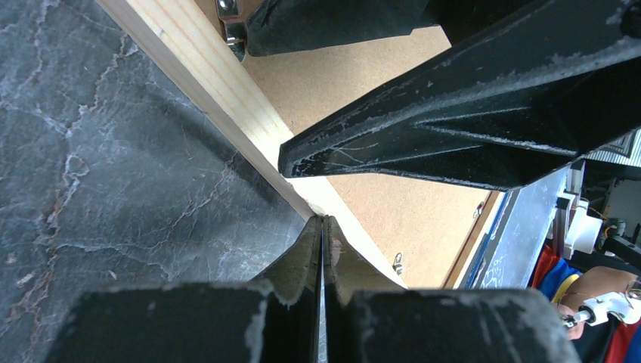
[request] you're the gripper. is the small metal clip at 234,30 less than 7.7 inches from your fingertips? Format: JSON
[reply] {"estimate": true}
